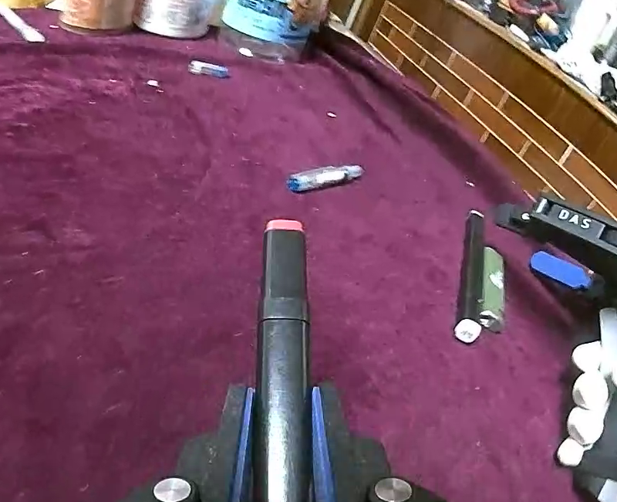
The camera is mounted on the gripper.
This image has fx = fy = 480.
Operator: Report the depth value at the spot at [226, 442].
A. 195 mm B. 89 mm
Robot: B. 89 mm
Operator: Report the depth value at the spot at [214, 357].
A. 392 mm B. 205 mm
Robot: B. 205 mm
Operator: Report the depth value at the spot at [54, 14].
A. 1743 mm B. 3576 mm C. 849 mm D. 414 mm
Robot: D. 414 mm
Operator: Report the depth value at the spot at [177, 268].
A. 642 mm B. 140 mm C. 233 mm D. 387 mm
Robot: C. 233 mm
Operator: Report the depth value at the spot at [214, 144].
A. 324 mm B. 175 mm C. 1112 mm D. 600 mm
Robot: A. 324 mm
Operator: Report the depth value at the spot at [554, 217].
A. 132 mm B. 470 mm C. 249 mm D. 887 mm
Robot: C. 249 mm
